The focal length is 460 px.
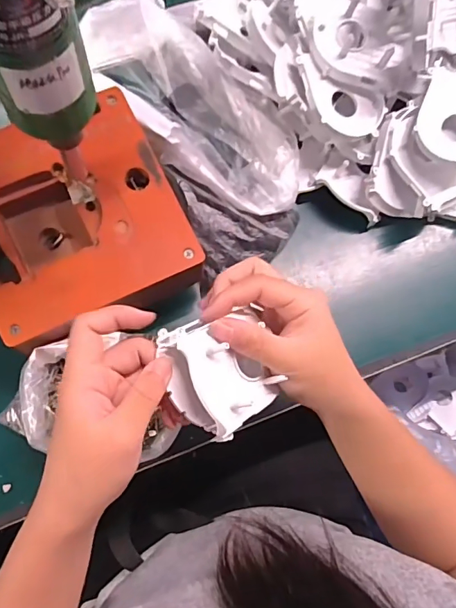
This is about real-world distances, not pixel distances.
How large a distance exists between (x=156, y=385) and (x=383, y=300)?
0.800ft

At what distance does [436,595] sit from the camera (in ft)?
0.77

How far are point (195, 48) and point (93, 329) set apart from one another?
27.9 cm

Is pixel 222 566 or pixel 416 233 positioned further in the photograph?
pixel 416 233

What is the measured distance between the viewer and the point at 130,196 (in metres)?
0.34

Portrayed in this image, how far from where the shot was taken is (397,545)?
0.34 m

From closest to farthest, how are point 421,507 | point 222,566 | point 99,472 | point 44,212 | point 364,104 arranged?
point 99,472, point 222,566, point 421,507, point 44,212, point 364,104

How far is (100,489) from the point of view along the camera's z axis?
24.0cm

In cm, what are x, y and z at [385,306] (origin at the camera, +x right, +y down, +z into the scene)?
(14.1, 0.4, 41.3)

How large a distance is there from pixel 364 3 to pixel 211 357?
0.34 m

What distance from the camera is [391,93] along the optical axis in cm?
40.1

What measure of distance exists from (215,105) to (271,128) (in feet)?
0.18

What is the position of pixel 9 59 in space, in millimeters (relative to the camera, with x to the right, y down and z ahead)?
(-86, -95, 194)

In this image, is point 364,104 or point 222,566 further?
point 364,104

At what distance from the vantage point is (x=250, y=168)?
39.0cm

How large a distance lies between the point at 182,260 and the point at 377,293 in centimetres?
18.5

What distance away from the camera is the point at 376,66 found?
0.39 metres

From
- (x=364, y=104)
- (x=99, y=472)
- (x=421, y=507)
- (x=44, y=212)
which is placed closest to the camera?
(x=99, y=472)

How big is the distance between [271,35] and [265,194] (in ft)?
0.44

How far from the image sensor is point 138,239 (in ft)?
1.10

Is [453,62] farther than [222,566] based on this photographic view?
Yes

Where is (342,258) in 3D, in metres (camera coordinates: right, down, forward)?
(0.102, -0.039, 0.421)

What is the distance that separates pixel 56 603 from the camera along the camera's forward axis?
0.25 meters
